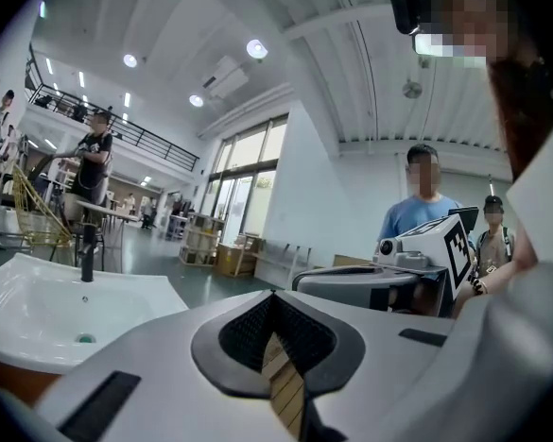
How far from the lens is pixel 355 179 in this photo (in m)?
2.17

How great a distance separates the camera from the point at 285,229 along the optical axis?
8.790 feet

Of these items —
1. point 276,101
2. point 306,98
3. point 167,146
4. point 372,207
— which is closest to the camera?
point 306,98

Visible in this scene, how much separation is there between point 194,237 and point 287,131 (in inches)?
125.67

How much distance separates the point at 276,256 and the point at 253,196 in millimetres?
1977

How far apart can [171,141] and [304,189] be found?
5.95 metres

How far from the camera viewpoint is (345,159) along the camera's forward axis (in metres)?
2.32

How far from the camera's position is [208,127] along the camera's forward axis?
4.98 metres

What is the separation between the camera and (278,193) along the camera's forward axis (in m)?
2.95

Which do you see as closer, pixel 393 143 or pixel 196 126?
pixel 393 143

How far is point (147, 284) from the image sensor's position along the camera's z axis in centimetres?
38.1

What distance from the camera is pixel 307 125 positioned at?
9.614 ft

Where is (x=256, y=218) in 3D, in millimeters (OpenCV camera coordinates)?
(-496, -58, 3546)

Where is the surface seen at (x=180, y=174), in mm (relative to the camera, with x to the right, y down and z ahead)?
(-3979, -1945, 5079)

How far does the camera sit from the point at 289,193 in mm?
2803

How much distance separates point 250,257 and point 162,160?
534.7 cm

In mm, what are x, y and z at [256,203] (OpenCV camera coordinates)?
(-515, -455, 3668)

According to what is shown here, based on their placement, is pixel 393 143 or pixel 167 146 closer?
pixel 393 143

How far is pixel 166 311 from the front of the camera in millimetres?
301

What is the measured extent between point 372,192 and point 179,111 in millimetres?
7364

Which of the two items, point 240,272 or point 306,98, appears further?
point 240,272

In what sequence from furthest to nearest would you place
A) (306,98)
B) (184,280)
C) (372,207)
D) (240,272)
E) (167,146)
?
1. (167,146)
2. (240,272)
3. (372,207)
4. (184,280)
5. (306,98)

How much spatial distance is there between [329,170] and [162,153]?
6168 mm
